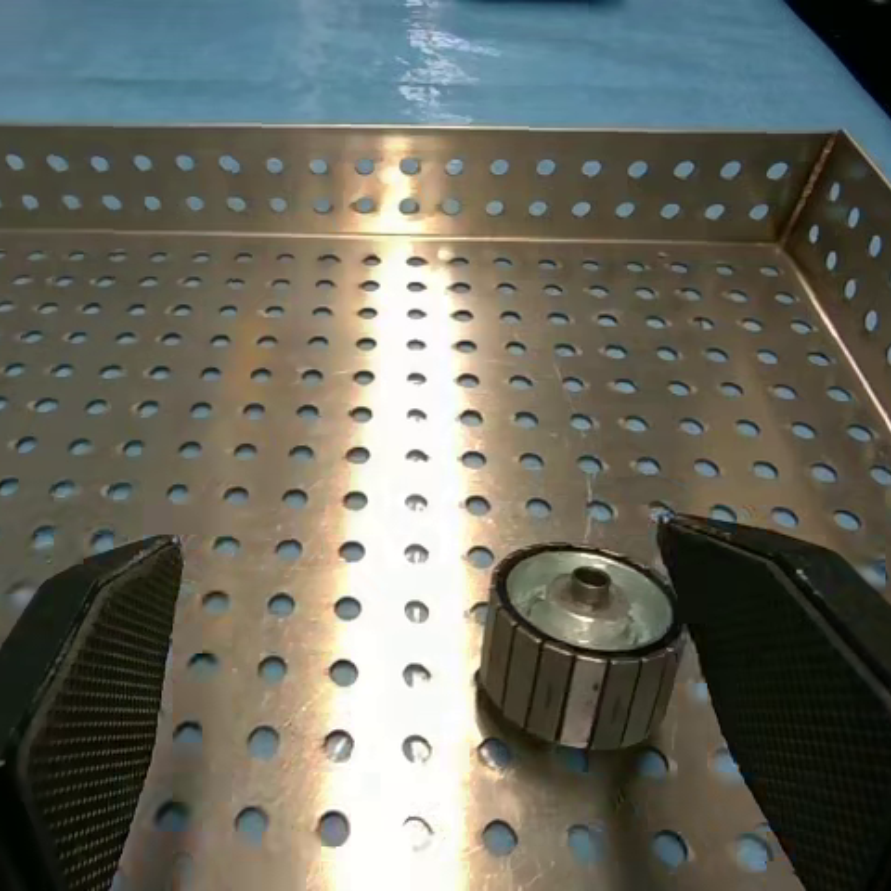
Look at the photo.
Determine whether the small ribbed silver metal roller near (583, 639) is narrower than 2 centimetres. No
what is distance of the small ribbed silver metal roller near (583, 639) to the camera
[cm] 13.2 centimetres
